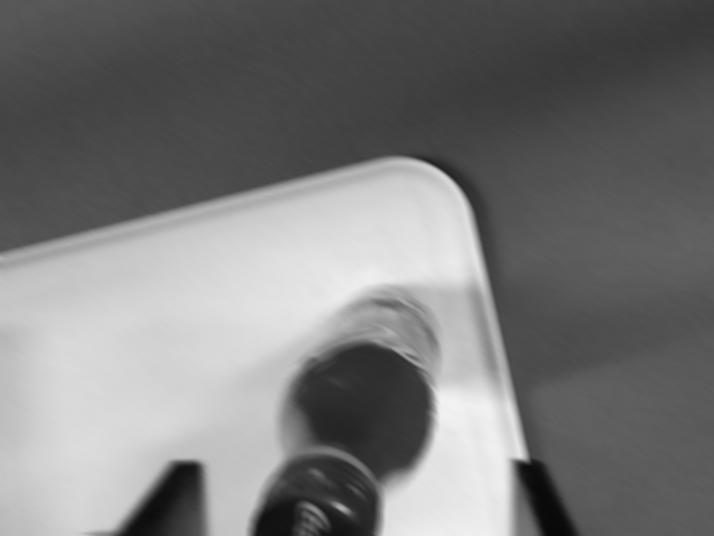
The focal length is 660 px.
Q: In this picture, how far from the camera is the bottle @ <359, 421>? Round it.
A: 19 centimetres
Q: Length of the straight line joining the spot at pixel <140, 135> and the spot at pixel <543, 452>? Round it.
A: 25 centimetres
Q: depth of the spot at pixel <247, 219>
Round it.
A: 32 centimetres
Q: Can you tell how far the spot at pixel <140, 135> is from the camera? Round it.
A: 32 centimetres
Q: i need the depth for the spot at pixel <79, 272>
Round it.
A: 34 centimetres
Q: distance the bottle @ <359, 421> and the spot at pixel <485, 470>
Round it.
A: 16 centimetres
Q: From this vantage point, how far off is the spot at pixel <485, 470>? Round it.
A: 32 centimetres
